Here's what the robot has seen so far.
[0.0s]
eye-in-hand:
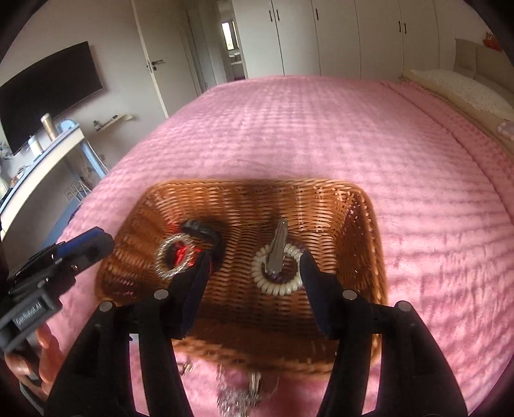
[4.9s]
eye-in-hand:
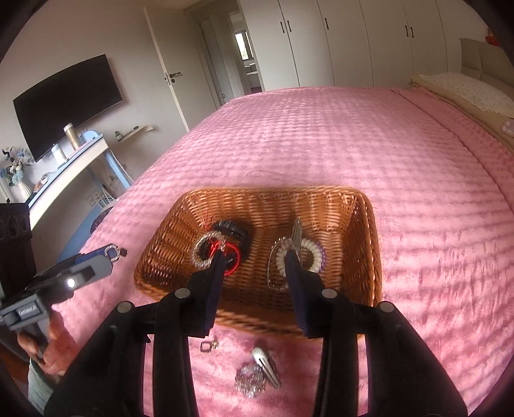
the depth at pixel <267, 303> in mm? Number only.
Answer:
214
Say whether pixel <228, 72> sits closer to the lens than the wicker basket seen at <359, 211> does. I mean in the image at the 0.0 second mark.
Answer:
No
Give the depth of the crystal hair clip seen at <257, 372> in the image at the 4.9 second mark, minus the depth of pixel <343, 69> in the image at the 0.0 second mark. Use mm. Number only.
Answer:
-1255
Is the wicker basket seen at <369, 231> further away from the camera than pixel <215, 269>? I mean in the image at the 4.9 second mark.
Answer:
Yes
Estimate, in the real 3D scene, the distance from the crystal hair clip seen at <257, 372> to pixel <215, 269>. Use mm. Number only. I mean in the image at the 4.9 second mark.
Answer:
154
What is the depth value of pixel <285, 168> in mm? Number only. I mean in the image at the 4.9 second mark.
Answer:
420
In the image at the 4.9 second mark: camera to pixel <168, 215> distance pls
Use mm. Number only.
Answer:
292
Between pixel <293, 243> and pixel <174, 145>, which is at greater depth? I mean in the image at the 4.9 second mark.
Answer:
pixel <174, 145>
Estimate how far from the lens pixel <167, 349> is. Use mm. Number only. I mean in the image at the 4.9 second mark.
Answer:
50
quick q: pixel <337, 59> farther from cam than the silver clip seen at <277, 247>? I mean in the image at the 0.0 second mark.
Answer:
Yes
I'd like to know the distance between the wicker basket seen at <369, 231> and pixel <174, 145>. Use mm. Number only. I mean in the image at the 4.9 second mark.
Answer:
800
